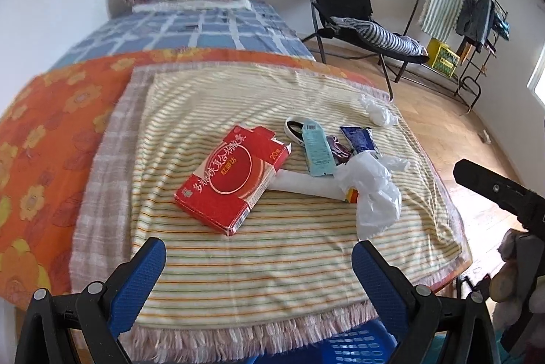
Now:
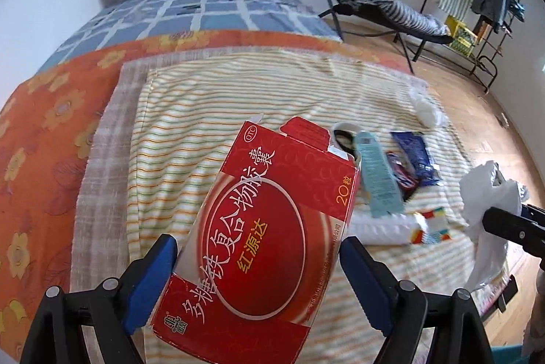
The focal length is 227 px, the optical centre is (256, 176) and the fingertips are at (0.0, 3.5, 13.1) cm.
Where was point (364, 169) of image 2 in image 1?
[307, 145]
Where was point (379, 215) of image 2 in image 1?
[317, 174]
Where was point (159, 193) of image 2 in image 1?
[158, 153]
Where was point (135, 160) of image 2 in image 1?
[143, 132]
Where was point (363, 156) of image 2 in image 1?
[307, 137]
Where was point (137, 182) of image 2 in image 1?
[143, 146]
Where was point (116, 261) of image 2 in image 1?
[122, 194]
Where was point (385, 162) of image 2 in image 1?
[325, 140]
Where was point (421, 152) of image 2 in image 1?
[363, 139]
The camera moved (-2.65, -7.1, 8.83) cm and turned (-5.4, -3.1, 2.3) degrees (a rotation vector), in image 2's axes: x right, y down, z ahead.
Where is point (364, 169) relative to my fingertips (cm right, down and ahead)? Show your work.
Same point in image 1: (307, 145)
Lens distortion: small
Corrected for the turn = (307, 145) rotated by (5.4, 3.1, -2.3) degrees = (319, 120)
Disparity in y = 120 − 169 = -49 px
Pixels from centre = 120 − 176 = -56 px
Depth = (focal length × move down − pixels from centre × move ahead) ÷ disparity = (227 × (-7.1) − (-56) × 8.83) ÷ (-49) = (-1611.7 − (-494.48)) ÷ (-49) = -1117.22 ÷ (-49) = 22.8 cm
Right of the camera ≈ 11.7 cm
Down from the camera ≈ -0.8 cm
Offset = (right, down, depth) − fingertips = (11.7, -0.8, 22.8) − (0.0, 3.5, 13.1) = (11.7, -4.3, 9.7) cm
Is that point where the fingertips would close? no
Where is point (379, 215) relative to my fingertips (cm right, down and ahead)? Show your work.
Same point in image 1: (317, 174)
Lens distortion: too large to triangulate
Depth by eye ≈ 19.8 cm
Right of the camera ≈ 12.1 cm
Down from the camera ≈ 3.8 cm
Offset = (right, down, depth) − fingertips = (12.1, 3.8, 19.8) − (0.0, 3.5, 13.1) = (12.1, 0.3, 6.7) cm
Is that point where the fingertips would close? no
